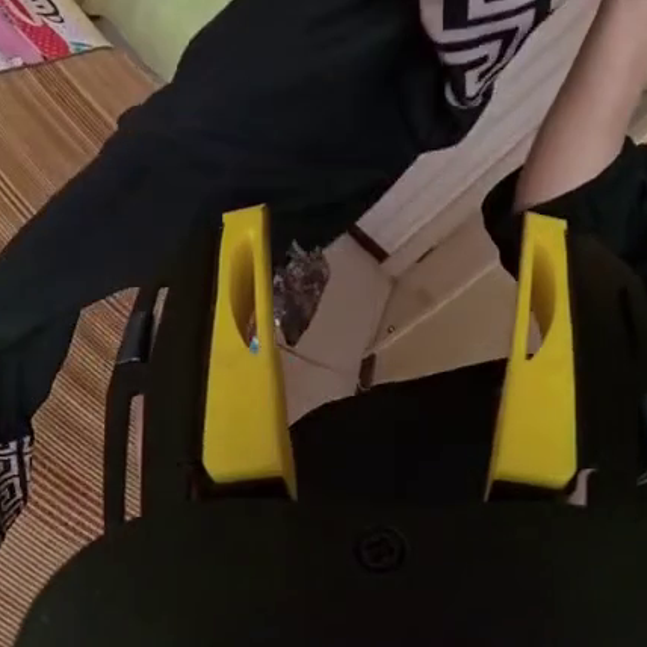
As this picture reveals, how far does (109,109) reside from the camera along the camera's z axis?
3.173 feet

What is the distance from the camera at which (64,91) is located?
87.8 centimetres

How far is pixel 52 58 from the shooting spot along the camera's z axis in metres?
0.88

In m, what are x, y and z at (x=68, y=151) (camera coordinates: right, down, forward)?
(-0.593, -0.345, 0.832)

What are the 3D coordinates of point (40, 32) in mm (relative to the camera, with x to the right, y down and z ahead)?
(-840, -724, 870)

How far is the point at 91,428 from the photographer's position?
0.63 m

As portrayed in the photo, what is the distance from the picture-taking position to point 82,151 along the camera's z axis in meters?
0.86

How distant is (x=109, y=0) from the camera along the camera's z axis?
1.60 metres

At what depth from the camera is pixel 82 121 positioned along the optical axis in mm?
889

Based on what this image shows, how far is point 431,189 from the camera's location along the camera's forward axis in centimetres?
239.5

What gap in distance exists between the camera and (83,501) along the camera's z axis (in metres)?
0.57
